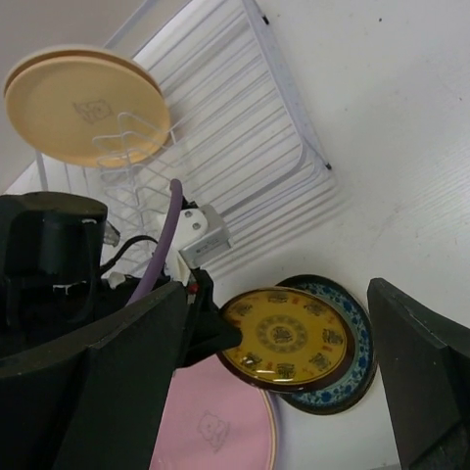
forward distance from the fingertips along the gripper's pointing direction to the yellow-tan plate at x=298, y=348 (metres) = 0.094
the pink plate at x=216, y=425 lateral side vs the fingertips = left
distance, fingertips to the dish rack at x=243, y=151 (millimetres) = 403
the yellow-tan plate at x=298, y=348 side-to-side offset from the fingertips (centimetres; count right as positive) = +1.5
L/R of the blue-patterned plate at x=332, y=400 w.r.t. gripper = right
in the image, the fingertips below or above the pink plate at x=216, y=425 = above
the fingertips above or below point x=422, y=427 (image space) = above
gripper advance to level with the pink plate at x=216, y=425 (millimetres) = 49
